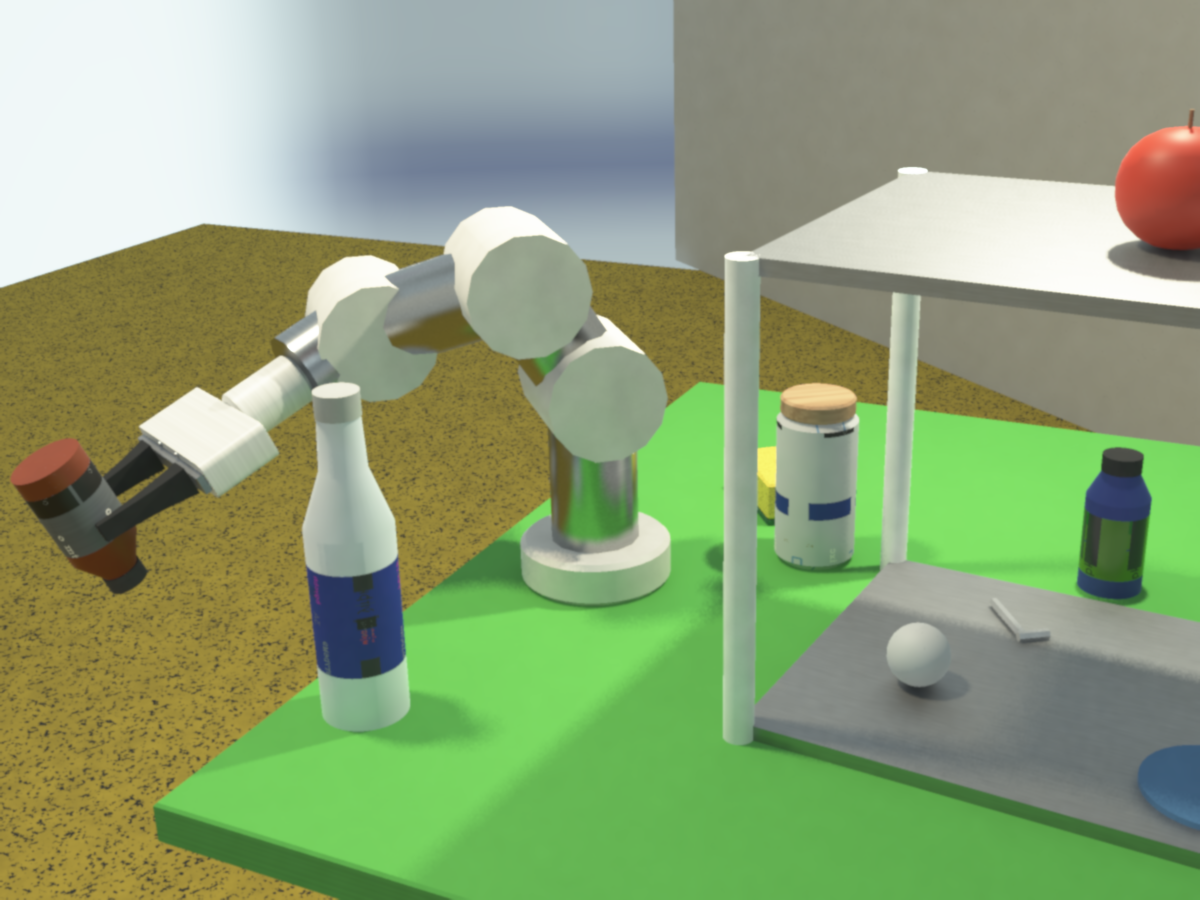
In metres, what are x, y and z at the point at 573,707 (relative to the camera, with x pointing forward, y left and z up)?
(1.014, 0.018, -0.176)

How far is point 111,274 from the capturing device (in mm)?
5978

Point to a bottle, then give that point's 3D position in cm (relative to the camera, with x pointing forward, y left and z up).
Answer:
(353, 575), at (95.1, 15.8, -8.0)

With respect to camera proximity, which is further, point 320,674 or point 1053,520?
point 1053,520

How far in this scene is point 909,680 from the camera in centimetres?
99.2

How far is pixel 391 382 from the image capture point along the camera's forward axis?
1138 millimetres

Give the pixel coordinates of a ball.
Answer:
[918,654]

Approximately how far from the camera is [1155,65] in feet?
11.91

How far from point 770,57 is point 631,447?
4231mm

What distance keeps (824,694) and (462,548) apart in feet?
8.21

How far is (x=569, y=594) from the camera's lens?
114.9 cm

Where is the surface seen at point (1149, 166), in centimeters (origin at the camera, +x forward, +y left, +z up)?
(81.5, -30.2, 15.6)

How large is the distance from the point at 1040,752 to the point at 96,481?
66.6 cm

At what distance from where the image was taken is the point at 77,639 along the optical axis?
3.09 meters

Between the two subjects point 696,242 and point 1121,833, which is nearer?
point 1121,833

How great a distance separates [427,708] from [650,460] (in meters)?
0.48

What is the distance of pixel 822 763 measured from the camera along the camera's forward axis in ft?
3.09

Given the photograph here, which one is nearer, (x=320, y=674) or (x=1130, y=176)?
(x=1130, y=176)

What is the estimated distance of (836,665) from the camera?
1.04m
